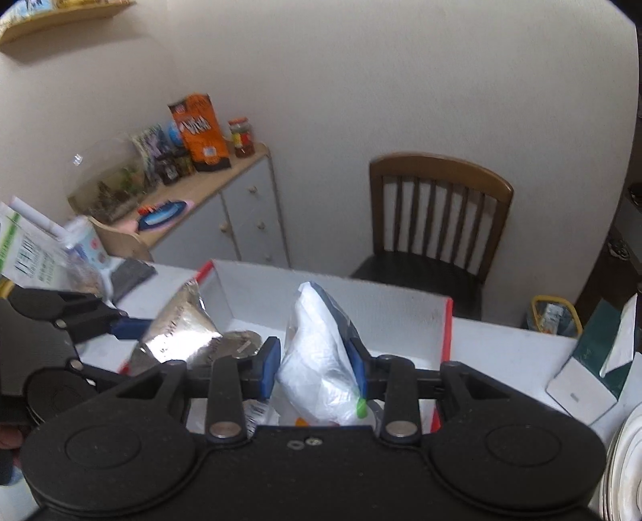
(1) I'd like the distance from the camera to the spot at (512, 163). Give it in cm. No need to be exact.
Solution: 72 cm
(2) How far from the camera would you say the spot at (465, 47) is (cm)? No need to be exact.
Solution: 56 cm
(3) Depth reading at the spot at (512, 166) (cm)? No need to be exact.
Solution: 73 cm
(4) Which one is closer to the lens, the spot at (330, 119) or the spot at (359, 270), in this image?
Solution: the spot at (330, 119)
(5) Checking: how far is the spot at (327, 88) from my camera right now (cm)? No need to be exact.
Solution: 78 cm
